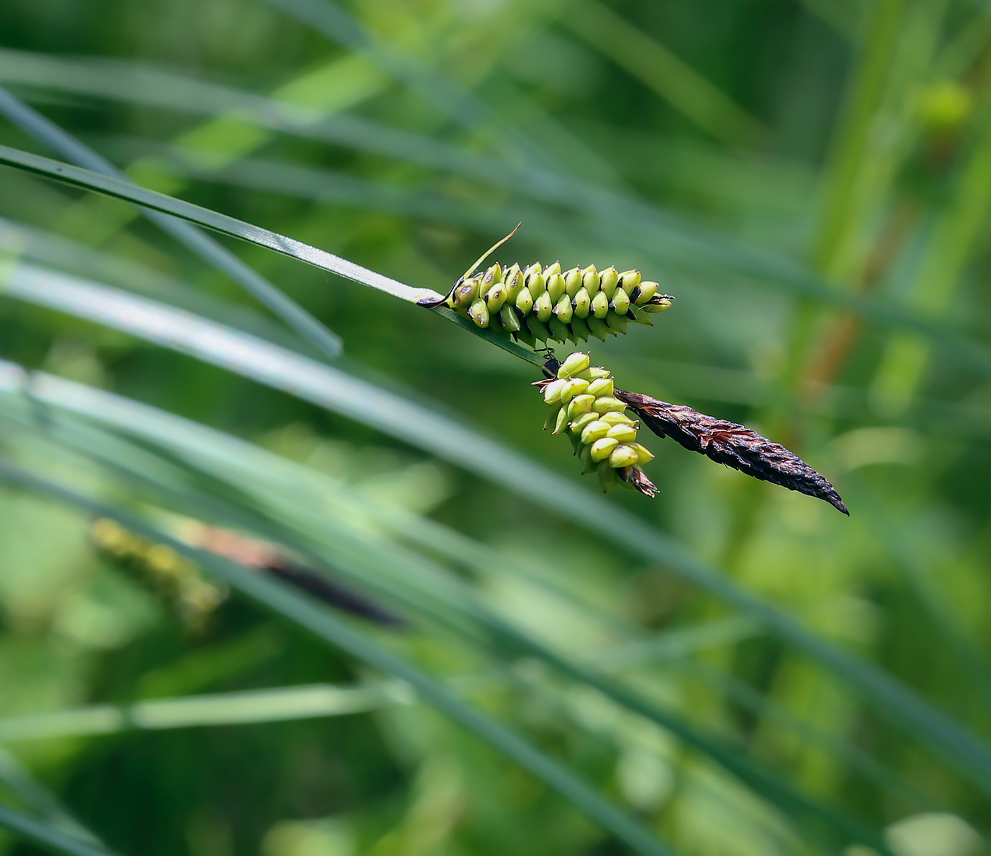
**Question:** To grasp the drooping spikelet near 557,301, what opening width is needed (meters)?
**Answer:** 0.006 meters.

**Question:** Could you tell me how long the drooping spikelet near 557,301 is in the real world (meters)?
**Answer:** 0.019 meters.

